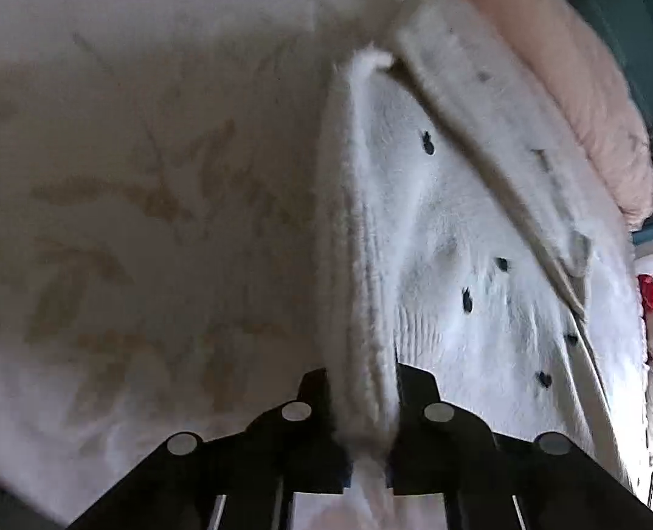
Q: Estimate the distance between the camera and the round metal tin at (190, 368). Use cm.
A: No round metal tin visible.
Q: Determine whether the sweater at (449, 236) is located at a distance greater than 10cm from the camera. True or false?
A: True.
